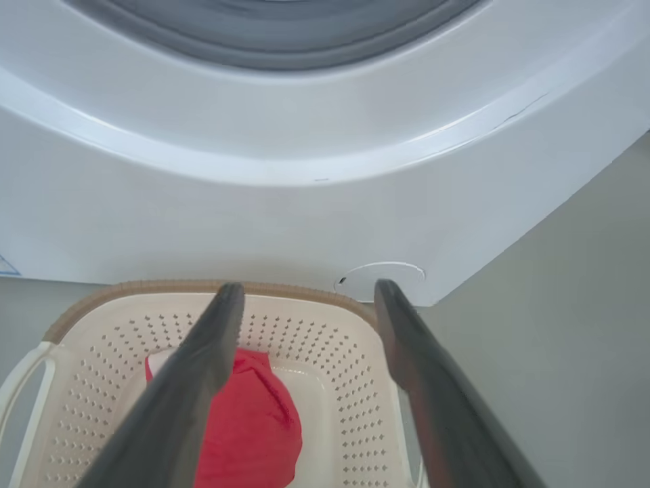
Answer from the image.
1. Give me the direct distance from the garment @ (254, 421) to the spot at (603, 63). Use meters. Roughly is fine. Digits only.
0.37
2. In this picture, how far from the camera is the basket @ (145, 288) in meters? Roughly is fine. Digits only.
0.28
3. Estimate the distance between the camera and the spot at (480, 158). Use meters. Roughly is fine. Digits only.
0.24
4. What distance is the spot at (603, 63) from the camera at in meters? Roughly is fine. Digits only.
0.18
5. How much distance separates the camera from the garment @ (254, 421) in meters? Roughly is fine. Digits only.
0.31
